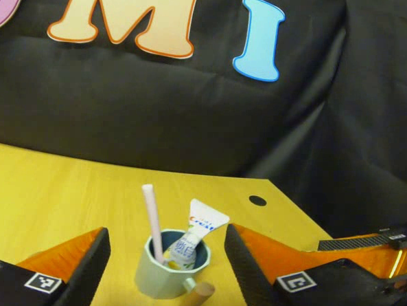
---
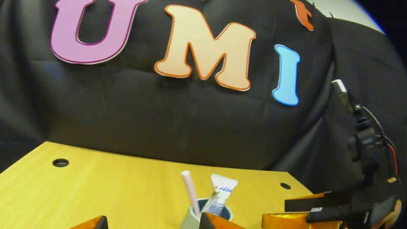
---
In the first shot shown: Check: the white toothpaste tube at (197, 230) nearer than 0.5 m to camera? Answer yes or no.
yes

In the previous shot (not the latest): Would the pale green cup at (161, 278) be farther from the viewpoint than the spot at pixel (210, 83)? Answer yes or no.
no

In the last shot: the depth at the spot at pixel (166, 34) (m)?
The distance from the camera to the spot at pixel (166, 34) comes out to 0.512 m.

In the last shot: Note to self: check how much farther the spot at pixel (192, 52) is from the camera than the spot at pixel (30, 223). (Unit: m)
With the spot at pixel (30, 223) set to zero depth, the spot at pixel (192, 52) sits at 0.413 m.

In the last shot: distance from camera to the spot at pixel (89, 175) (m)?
From where the picture was taken, the spot at pixel (89, 175) is about 0.395 m away.

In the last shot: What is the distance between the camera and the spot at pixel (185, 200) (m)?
The depth at the spot at pixel (185, 200) is 0.442 m.

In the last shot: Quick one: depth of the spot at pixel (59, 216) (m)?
Judging by eye, the spot at pixel (59, 216) is 0.213 m from the camera.

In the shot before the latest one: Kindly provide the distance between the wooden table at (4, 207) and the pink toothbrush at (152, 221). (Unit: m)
Measured point to point, the wooden table at (4, 207) and the pink toothbrush at (152, 221) are 0.308 m apart.

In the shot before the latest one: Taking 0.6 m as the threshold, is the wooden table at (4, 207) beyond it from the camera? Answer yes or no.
no

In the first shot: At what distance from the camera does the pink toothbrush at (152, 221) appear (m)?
The pink toothbrush at (152, 221) is at a depth of 0.246 m.

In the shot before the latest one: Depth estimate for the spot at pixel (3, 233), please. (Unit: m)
From the lens, the spot at pixel (3, 233) is about 0.225 m away.

